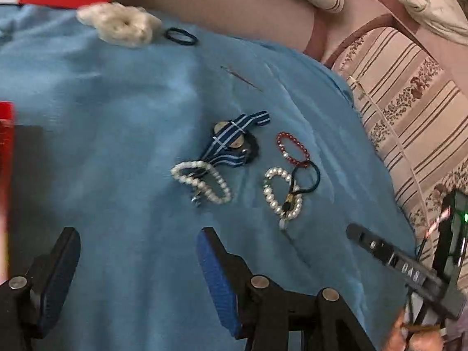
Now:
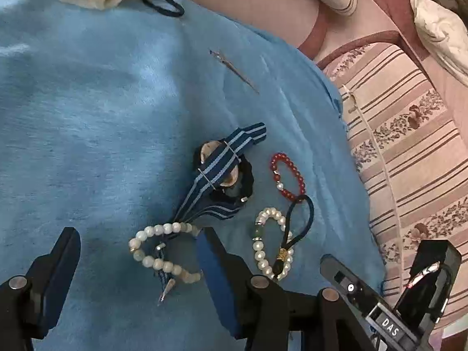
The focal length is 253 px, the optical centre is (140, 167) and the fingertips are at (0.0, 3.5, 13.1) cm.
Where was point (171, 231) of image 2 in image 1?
[197, 166]
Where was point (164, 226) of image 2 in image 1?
[192, 162]
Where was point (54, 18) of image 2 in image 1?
[109, 55]
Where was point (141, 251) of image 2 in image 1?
[178, 173]
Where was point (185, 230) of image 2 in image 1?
[206, 167]
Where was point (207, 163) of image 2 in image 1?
[219, 133]
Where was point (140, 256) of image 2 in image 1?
[178, 175]
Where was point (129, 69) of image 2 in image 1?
[163, 83]
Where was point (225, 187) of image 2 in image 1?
[234, 148]
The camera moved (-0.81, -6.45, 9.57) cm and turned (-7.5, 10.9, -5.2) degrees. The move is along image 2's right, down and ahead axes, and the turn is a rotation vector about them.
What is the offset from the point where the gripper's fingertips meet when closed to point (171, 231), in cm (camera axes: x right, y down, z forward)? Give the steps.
Same point in image 1: (197, 166)
Lens distortion: small
With the camera's turn undone = (197, 166) rotated by (7.5, -10.9, 5.2) degrees = (150, 136)
Disparity in y = 136 - 231 = -95 px
Pixels from centre = 136 - 167 = -31 px
Depth = (focal length * move down - pixels from centre * move ahead) / disparity = (253 * (-6.45) - (-31) * 9.57) / (-95) = (-1631.85 - (-296.67)) / (-95) = -1335.18 / (-95) = 14.1 cm
Right of the camera ~ 1.8 cm
Down from the camera ~ 3.7 cm
Offset = (right, down, depth) - fingertips = (1.8, 3.7, 14.1) - (0.0, 3.5, 13.1) = (1.8, 0.2, 1.0) cm
Between the fingers? maybe
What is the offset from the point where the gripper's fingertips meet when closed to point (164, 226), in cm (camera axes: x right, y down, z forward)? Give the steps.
Same point in image 1: (192, 162)
Lens distortion: small
With the camera's turn undone = (192, 162) rotated by (7.5, -10.9, 5.2) degrees = (145, 132)
Disparity in y = 132 - 226 = -94 px
Pixels from centre = 132 - 167 = -35 px
Depth = (focal length * move down - pixels from centre * move ahead) / disparity = (253 * (-6.45) - (-35) * 9.57) / (-94) = (-1631.85 - (-334.95)) / (-94) = -1296.9 / (-94) = 13.8 cm
Right of the camera = (x - centre x) * depth / focal length = (164 - 140) * 13.8 / 253 = 1.3 cm
Down from the camera = (y - centre y) * depth / focal length = (226 - 167) * 13.8 / 253 = 3.2 cm
Offset = (right, down, depth) - fingertips = (1.3, 3.2, 13.8) - (0.0, 3.5, 13.1) = (1.3, -0.3, 0.7) cm
Between the fingers? maybe
